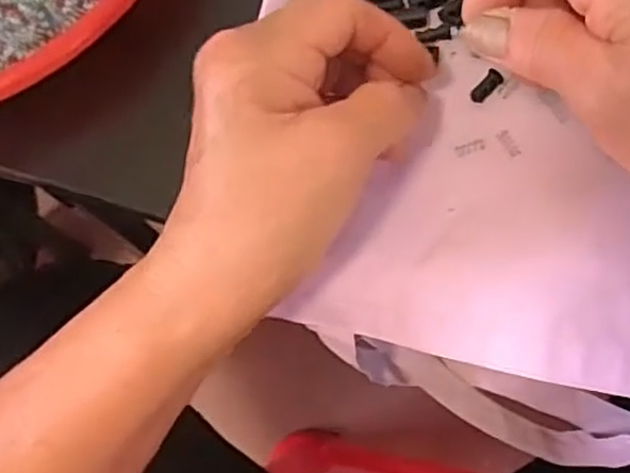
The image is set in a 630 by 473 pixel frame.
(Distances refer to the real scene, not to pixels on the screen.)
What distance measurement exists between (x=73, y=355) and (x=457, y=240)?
0.14m

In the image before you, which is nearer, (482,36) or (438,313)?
(482,36)

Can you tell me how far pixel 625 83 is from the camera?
0.18 metres

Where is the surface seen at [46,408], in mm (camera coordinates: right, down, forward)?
(-81, 54, 254)

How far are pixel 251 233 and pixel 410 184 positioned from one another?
85 millimetres

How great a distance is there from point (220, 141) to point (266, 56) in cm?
3.0

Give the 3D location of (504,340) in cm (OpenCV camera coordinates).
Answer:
(7.7, 4.2, 27.3)

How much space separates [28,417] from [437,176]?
167 millimetres

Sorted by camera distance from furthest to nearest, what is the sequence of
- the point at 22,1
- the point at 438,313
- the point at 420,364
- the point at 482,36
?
the point at 420,364 → the point at 22,1 → the point at 438,313 → the point at 482,36

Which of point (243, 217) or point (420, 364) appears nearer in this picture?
point (243, 217)

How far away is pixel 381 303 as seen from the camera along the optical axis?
287 millimetres

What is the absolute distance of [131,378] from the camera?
24.4cm

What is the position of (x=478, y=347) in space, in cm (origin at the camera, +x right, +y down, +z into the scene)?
(6.7, 4.5, 27.5)

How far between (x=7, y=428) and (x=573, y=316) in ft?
0.65

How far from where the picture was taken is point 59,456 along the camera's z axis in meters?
0.26

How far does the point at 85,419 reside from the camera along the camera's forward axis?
249 mm

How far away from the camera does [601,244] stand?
0.873 feet

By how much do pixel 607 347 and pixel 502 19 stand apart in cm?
13.4

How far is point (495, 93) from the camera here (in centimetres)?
29.9

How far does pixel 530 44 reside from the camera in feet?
0.70

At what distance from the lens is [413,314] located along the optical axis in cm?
28.3

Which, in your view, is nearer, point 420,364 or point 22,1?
point 22,1

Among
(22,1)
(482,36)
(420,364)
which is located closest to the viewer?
(482,36)
